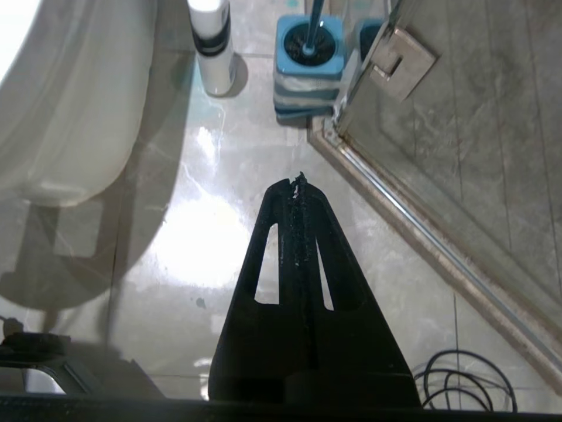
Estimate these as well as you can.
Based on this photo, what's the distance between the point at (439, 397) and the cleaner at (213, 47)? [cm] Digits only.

67.9

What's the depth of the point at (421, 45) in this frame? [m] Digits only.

0.379

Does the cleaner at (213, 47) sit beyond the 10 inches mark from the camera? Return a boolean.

true

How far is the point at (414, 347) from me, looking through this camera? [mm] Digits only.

655

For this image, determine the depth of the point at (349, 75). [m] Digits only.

0.532

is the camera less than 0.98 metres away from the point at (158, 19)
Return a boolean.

true

